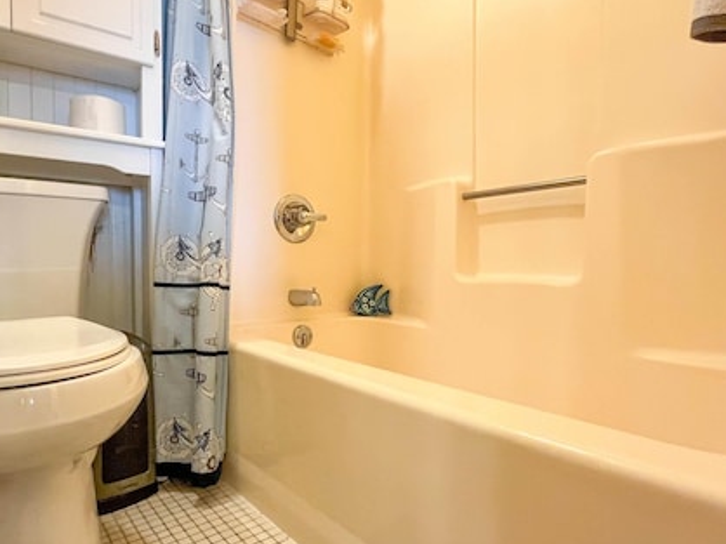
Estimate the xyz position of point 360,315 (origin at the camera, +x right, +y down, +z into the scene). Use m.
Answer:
(-0.02, 0.16, 1.66)

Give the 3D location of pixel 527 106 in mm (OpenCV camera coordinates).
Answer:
(477, -486, 1358)

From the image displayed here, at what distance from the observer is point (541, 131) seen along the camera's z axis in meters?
1.33

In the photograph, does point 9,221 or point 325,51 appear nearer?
point 9,221

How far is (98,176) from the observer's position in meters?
1.23

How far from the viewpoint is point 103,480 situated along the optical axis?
1061 mm

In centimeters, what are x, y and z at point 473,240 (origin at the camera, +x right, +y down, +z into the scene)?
(36, -10, 150)

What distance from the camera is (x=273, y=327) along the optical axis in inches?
55.9

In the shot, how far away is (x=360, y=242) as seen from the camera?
1811 mm

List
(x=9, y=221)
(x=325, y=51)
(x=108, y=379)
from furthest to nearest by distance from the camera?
(x=325, y=51)
(x=9, y=221)
(x=108, y=379)

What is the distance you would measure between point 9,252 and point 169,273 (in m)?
0.35

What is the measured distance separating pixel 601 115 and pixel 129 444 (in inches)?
58.8

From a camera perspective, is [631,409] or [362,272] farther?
[362,272]

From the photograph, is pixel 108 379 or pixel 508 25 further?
pixel 508 25

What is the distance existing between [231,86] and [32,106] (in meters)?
0.55

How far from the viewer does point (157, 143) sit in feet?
3.72

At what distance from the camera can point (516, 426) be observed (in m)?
0.60

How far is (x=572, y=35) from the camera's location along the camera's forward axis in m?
1.26

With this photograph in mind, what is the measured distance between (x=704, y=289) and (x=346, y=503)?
0.87 metres

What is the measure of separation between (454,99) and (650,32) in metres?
0.56

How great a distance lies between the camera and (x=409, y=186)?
5.45ft

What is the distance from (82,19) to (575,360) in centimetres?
146

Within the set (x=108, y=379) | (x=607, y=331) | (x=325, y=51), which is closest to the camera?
(x=108, y=379)
